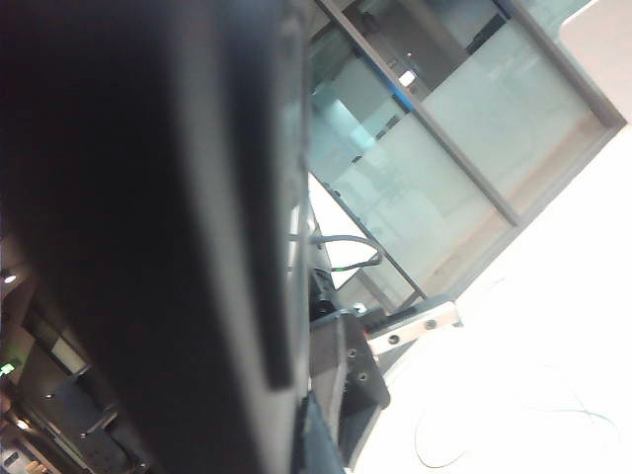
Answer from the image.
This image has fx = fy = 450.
* **sensor-to-spot at (418, 328) distance (cm):** 24
* **the spot at (106, 444) vs the spot at (330, 378) closest:** spot at (330, 378)
* **straight-line distance the spot at (386, 345) to the spot at (418, 328) (cm):** 2
* **the spot at (386, 345) camera depth (cm):** 24
